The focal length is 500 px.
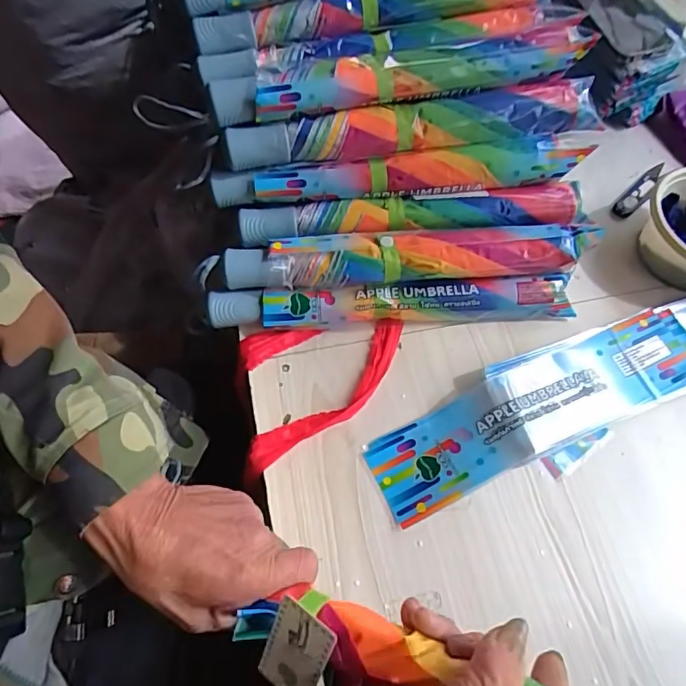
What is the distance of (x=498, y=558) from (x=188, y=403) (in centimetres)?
36.1

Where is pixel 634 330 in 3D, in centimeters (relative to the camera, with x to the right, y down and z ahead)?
(29.0, -1.3, 49.7)

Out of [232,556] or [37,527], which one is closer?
[232,556]

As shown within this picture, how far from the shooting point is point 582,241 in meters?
0.485

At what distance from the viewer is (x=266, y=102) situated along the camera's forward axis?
42.9 cm

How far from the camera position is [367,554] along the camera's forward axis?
415mm

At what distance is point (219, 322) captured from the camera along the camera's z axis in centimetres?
47.8

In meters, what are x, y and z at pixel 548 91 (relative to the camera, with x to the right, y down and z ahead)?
(0.198, -0.242, 0.480)

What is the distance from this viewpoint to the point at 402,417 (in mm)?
470

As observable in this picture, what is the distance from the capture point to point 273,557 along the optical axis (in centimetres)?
33.1

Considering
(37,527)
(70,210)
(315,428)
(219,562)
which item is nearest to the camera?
(219,562)

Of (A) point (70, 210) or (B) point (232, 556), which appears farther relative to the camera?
(A) point (70, 210)

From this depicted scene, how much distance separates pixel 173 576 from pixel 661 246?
0.564 metres

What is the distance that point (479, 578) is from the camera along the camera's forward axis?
0.409 meters

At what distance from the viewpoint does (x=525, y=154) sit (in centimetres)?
48.7

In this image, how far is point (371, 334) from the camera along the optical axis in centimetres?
50.4

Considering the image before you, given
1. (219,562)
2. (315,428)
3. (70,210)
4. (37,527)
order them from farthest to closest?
(70,210) > (315,428) > (37,527) > (219,562)

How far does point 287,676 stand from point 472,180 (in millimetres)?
443

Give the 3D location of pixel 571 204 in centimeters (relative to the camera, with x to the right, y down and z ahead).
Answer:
(23.2, -14.1, 50.8)

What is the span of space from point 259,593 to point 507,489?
0.769 feet

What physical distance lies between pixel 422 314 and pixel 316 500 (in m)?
0.205

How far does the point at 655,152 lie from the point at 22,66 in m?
0.933

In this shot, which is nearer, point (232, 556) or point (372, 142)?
point (232, 556)
